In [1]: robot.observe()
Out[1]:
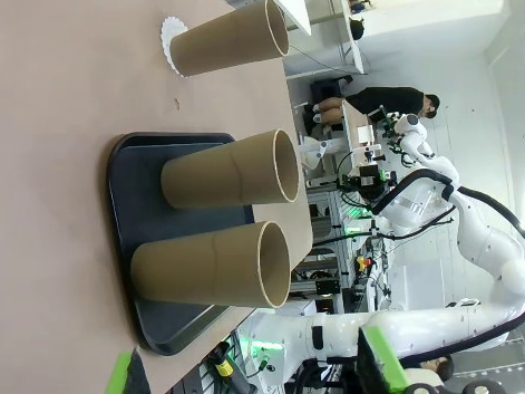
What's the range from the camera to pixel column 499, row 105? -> around 11.5 feet
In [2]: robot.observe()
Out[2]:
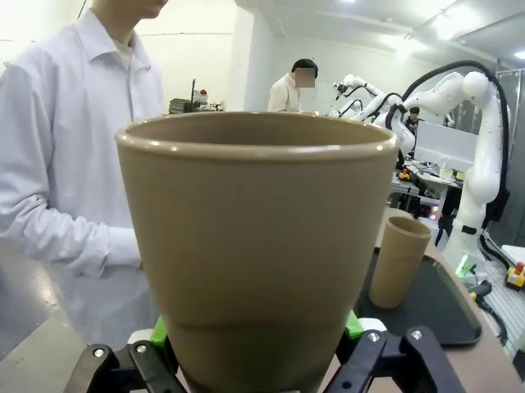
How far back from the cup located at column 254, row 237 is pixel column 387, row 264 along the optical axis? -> around 1.3 feet
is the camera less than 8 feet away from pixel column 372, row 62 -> no
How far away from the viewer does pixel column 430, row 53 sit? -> around 10.4 feet
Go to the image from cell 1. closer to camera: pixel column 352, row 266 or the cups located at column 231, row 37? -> the cups located at column 231, row 37
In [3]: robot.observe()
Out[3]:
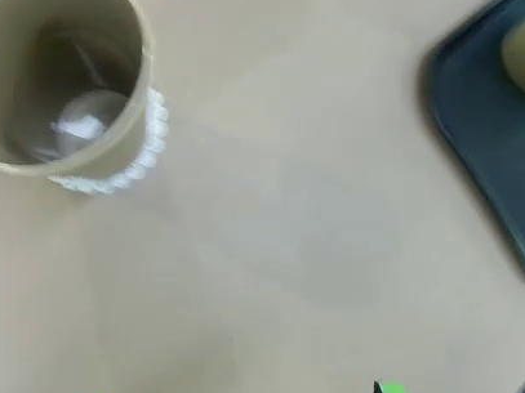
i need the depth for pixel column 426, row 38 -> around 1.3 feet
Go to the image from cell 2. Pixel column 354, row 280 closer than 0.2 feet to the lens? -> no
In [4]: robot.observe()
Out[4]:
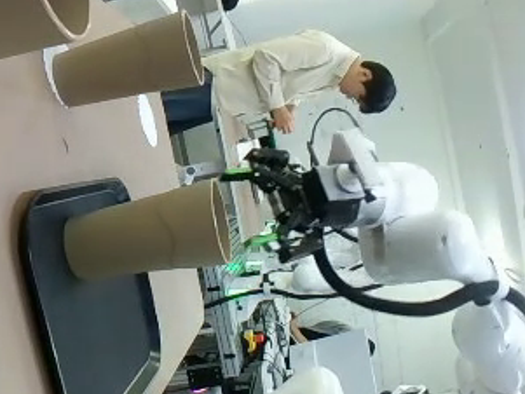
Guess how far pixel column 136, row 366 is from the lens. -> around 2.6 feet
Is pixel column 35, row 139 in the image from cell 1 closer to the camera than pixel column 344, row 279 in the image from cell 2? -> no
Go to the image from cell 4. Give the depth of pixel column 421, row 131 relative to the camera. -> around 16.0 feet
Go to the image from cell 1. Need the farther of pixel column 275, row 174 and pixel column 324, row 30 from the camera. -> pixel column 324, row 30
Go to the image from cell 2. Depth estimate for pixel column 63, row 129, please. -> around 1.3 feet
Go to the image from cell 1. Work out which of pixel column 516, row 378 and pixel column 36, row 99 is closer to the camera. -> pixel column 36, row 99
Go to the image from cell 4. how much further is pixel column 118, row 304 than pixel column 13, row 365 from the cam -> around 0.9 feet
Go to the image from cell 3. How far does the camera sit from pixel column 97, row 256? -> around 1.0 feet
